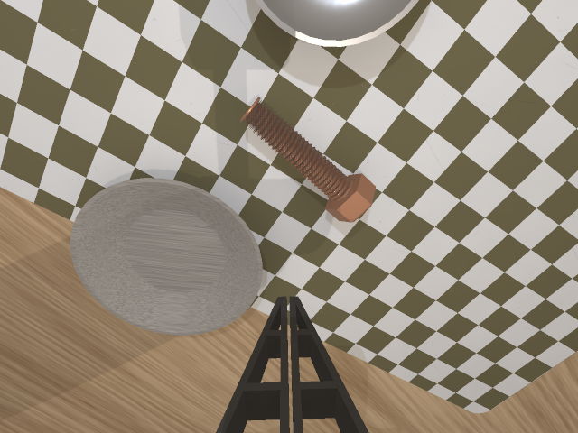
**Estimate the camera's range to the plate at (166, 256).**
The plate at (166, 256) sits 0.263 metres from the camera.

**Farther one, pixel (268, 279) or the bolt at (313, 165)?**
In this photo, of pixel (268, 279) and the bolt at (313, 165), the more distant one is pixel (268, 279).

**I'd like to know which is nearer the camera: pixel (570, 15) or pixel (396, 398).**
When pixel (570, 15) and pixel (396, 398) are compared by distance to the camera, the closer is pixel (570, 15).

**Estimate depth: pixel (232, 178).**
Pixel (232, 178) is at a depth of 0.237 metres.

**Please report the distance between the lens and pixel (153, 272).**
In this image, the depth of pixel (153, 272) is roughly 0.270 metres.

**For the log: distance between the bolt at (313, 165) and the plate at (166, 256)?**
Taking depth into account, the bolt at (313, 165) and the plate at (166, 256) are 0.144 metres apart.

